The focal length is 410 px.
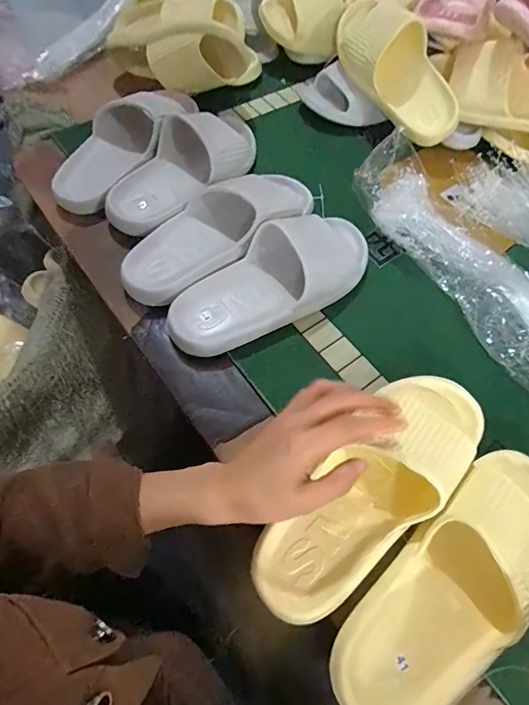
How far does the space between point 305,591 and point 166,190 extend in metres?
0.485

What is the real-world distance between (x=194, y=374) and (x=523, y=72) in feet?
2.125

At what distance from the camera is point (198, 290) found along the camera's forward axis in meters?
0.464

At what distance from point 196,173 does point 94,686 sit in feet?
1.710

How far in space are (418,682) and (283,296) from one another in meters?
0.359

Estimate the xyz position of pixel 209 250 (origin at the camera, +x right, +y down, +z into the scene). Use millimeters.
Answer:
(-66, -123, 490)

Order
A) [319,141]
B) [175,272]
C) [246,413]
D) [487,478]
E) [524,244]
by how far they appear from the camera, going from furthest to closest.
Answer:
[319,141] > [524,244] > [175,272] > [246,413] > [487,478]

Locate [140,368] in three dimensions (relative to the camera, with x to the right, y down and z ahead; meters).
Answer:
(-0.187, 0.024, 0.619)

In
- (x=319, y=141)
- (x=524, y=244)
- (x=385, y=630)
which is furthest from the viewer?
(x=319, y=141)

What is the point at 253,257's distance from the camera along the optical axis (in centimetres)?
49.0

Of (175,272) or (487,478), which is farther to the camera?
(175,272)

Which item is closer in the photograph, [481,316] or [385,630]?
[385,630]

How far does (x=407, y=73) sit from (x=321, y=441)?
58.9 cm

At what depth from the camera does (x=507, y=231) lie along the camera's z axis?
57.0cm

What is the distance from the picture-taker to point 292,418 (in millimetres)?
320

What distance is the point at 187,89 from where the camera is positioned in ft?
2.132

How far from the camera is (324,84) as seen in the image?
2.195 ft

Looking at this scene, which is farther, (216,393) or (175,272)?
(175,272)

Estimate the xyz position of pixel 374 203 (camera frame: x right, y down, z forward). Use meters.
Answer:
(0.143, -0.193, 0.523)

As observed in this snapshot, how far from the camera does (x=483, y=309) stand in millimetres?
493

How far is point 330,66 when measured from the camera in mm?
663

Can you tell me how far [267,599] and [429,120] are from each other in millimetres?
656

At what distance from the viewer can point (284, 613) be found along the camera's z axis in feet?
1.036
